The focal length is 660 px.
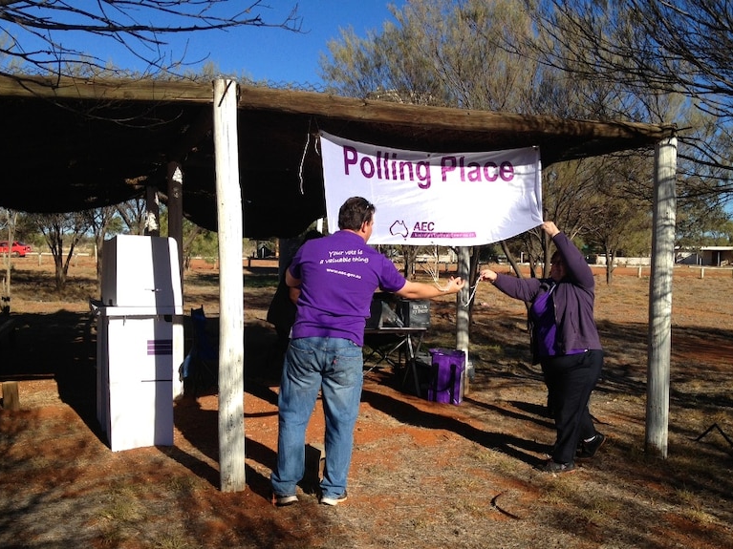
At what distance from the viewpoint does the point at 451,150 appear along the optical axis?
6.42m

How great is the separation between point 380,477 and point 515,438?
5.40 ft

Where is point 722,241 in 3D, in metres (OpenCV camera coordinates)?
(42.87, -4.03, 80.10)

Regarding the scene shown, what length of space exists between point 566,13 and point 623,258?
6779 centimetres

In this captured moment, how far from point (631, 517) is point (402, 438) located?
7.14ft

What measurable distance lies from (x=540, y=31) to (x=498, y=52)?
5.00 m

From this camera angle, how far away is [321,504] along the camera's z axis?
168 inches

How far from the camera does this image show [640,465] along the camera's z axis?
5246 mm

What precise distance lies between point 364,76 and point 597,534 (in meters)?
12.3

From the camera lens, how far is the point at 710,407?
7485mm

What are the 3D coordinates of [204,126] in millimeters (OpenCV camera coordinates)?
(-1297, -1182, 5279)

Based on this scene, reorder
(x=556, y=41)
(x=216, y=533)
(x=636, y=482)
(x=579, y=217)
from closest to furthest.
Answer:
(x=216, y=533) → (x=636, y=482) → (x=556, y=41) → (x=579, y=217)

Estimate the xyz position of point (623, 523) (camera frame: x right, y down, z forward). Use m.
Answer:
(1.59, 1.54, 4.10)

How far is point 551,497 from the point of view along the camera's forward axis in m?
4.48

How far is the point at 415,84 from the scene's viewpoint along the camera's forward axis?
13318 millimetres

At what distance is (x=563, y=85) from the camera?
11502 millimetres

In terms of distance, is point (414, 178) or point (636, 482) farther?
point (414, 178)

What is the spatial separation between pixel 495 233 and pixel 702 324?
15.5 meters

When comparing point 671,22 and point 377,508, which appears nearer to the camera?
point 377,508

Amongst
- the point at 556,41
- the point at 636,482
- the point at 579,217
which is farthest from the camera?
the point at 579,217

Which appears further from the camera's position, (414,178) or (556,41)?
(556,41)

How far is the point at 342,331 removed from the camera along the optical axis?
3.98 meters

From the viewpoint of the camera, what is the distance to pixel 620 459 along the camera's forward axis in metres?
5.37
